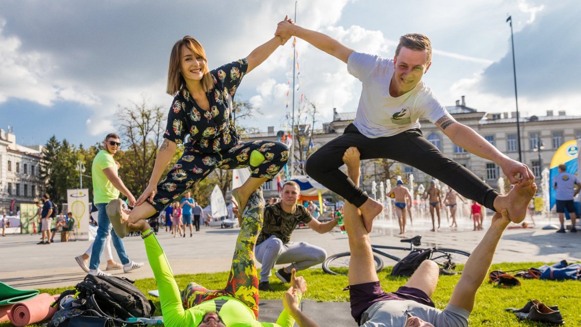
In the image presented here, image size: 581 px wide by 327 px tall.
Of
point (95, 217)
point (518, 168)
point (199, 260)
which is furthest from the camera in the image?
point (95, 217)

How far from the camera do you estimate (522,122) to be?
194 feet

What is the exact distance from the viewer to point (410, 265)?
6.10 m

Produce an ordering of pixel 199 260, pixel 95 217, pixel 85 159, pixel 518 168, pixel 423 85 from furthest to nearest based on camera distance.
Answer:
1. pixel 85 159
2. pixel 95 217
3. pixel 199 260
4. pixel 423 85
5. pixel 518 168

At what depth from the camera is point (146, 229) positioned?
10.3 feet

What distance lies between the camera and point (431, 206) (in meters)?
15.7

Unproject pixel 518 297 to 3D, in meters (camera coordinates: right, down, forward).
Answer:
(2.65, 1.55, 4.64)

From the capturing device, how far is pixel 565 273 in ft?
18.0

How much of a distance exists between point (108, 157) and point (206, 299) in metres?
3.91

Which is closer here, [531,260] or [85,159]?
[531,260]

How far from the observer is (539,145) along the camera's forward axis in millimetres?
42000

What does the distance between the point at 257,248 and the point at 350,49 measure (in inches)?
127

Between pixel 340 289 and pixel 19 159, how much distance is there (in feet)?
259

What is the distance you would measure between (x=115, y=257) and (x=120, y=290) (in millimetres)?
6554

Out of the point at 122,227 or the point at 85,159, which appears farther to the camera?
the point at 85,159

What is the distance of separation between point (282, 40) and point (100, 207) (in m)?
4.01

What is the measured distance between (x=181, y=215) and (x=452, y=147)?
4529cm

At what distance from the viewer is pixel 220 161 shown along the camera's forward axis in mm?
3809

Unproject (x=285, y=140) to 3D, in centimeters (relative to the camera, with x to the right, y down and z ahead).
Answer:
(-37, -168, 2884)

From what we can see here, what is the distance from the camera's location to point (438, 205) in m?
15.6

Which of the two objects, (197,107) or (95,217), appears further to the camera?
(95,217)

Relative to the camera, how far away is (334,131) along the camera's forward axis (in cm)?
5816

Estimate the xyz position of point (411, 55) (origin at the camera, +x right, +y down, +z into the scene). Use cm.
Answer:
(100, -90, 331)
